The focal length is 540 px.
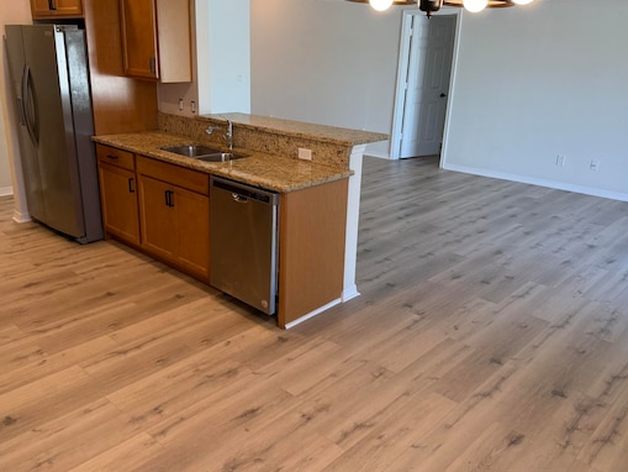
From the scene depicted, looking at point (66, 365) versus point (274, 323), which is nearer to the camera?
point (66, 365)

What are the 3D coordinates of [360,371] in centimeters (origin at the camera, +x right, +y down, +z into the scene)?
(24, 70, 281)

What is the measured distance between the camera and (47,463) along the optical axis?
2.08 meters

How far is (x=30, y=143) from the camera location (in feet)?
14.3

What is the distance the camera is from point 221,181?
316 cm

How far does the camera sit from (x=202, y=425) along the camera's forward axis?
2.34 meters

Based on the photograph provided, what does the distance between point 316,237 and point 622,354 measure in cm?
182

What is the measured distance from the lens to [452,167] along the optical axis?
24.6 feet

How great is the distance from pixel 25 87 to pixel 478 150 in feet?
17.7

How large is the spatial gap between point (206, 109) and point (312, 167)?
1335 millimetres

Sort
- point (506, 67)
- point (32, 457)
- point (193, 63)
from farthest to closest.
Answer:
1. point (506, 67)
2. point (193, 63)
3. point (32, 457)

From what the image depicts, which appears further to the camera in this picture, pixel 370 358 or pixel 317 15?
pixel 317 15

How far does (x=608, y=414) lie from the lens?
2583mm

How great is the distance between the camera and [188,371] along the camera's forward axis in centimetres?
272

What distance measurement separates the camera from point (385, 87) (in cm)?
786

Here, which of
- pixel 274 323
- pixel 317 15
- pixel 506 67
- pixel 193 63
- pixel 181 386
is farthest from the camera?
pixel 317 15

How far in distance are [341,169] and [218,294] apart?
1162 millimetres

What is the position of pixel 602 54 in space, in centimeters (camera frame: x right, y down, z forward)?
(312, -196, 593)

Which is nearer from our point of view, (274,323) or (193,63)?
(274,323)

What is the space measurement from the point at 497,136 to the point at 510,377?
475 centimetres

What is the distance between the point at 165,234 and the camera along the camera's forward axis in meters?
3.76

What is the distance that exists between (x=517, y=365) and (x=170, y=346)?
1870 mm

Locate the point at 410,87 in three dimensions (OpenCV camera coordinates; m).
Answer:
(1.39, -2.16, 7.82)
